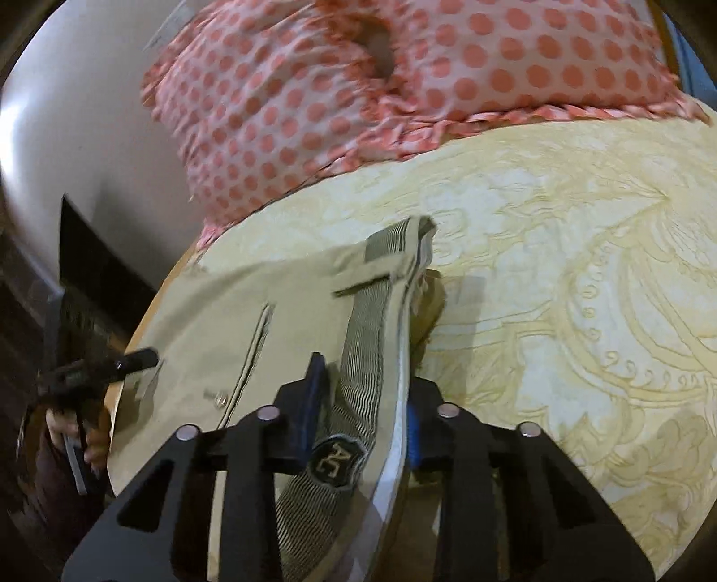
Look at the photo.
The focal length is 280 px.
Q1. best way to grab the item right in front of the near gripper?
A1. Pinch the waistband edge, lift gently

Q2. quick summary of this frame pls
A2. A gripper is at the striped waistband of a khaki garment on a bed with a pale yellow patterned sheet and pink polka-dot pillows, and a hand holds another device at left.

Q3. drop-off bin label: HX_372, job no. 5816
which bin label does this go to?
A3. HX_372

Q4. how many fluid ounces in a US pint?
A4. There are 16 US fluid ounces in a US pint.

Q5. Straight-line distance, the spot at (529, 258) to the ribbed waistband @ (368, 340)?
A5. Approximately 93 mm.

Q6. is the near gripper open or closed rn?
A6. It's at least partly open, with a visible gap between the fingers.

